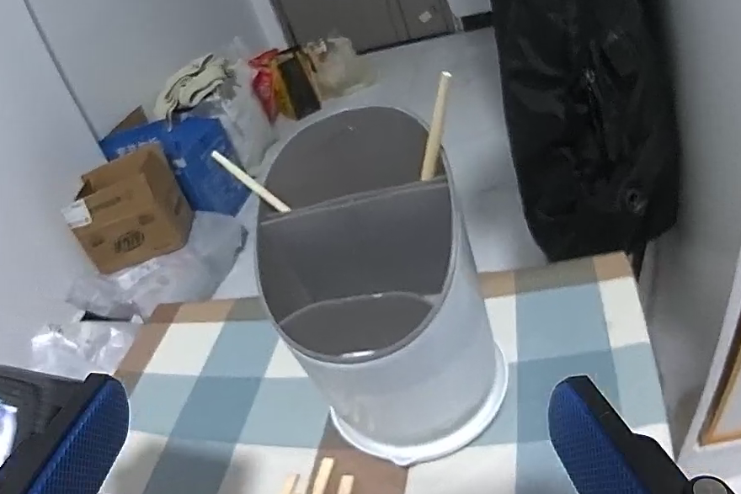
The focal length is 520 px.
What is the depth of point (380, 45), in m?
2.475
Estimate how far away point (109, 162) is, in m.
1.257
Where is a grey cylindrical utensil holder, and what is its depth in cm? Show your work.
Pixel: (367, 278)
Edge pixels: (321, 119), (421, 460)
Span in pixels = √((421 − 321)² + (460 − 119)²) = 355 px
True span ≈ 20.0 cm
Depth = focal length × true span ÷ span in pixels = 520 × 20.0 ÷ 355 = 29.3 cm
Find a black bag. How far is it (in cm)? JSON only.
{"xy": [587, 95], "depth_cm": 38.7}
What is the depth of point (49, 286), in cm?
111.5
